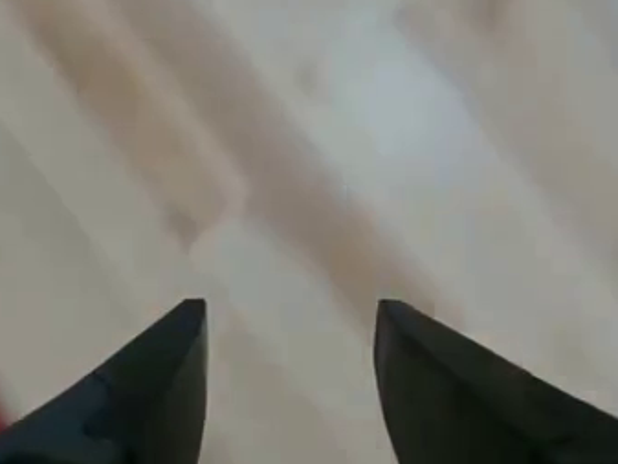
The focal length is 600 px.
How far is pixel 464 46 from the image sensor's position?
0.297 meters

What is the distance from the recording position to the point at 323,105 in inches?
11.78

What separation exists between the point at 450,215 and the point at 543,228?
0.042m

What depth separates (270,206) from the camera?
0.298 m

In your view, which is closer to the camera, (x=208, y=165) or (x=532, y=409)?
(x=532, y=409)

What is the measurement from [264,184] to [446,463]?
0.229 meters

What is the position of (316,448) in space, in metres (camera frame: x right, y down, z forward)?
(0.002, 0.104, 0.288)

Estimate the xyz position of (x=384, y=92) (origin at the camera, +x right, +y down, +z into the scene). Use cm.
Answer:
(3.6, -6.9, 29.8)

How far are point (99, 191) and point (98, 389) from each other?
0.830 feet

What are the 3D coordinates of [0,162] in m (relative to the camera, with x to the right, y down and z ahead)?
(-0.169, -0.038, 0.305)

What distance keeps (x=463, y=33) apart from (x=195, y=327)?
0.825ft

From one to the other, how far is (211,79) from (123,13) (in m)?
0.063

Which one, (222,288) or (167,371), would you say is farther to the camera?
(222,288)

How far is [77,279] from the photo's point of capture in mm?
298

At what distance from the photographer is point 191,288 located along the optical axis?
0.973 ft

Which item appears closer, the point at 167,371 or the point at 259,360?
the point at 167,371

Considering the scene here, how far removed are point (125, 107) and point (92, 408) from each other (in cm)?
26.7

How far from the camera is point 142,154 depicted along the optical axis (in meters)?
0.303

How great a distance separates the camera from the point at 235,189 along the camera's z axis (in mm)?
299

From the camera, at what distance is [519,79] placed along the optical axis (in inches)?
11.60

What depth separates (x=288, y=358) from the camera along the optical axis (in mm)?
292
